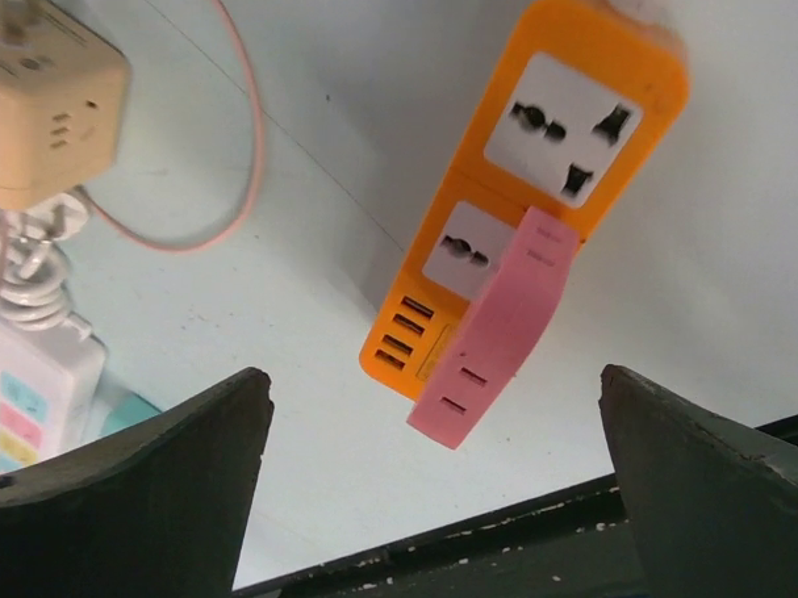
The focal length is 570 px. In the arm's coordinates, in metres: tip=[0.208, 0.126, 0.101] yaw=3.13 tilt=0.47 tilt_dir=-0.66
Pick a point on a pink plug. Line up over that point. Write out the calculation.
Pink plug: at (492, 327)
Going straight down, the gripper lands at: (435, 381)
Offset right in the picture ≈ 0.014 m
Offset up in the picture ≈ 0.021 m
Picture right, in the arm's axes = (cos(yaw), sin(yaw)) = (cos(3.13), sin(3.13)) = (-1.000, 0.012)
Picture up, in the arm's axes = (-sin(yaw), cos(yaw)) = (-0.012, -1.000)
Move = offset right × picture right + offset up × picture up = 0.014 × (-1.000, 0.012) + 0.021 × (-0.012, -1.000) = (-0.014, -0.021) m
Goal = tip + move = (0.208, 0.126) + (-0.014, -0.021) = (0.194, 0.105) m
Length of the move = √((-0.014)² + (-0.021)²) = 0.025 m
Lined up already (within 0.02 m)? 0.025 ≥ 0.02, so no
